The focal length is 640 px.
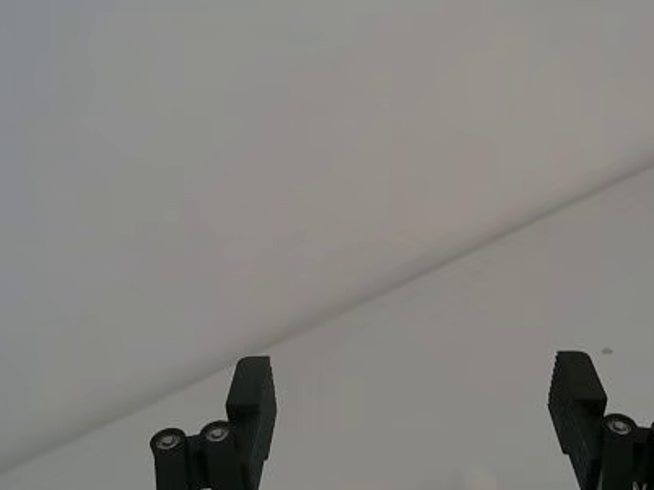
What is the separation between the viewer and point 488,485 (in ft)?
0.858

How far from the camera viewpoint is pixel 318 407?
33.0 cm

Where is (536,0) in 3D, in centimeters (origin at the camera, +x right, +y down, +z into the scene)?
(14.6, -17.0, 44.8)

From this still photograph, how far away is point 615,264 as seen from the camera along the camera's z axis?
393 mm

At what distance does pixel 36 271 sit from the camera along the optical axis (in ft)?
1.131

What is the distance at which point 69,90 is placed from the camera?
0.326 meters

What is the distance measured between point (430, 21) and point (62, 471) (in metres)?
0.343

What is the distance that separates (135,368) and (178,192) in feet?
0.362

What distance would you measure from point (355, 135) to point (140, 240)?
0.144 meters

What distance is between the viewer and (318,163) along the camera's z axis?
15.85 inches

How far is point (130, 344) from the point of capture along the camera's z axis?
1.257 feet

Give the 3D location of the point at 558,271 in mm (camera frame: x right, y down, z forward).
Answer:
(149, 16, 400)

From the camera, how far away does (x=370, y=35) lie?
1.291ft

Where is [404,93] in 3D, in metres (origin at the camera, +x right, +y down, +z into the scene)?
(0.050, -0.097, 0.418)

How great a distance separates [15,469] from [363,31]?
322 mm

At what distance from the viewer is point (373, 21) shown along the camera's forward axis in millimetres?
392

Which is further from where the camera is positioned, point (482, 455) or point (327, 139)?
point (327, 139)

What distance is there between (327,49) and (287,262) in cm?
13.1

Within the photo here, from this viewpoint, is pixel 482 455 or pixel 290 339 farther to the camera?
pixel 290 339

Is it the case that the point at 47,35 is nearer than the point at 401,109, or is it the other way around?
the point at 47,35

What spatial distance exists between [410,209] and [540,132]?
13.0 cm
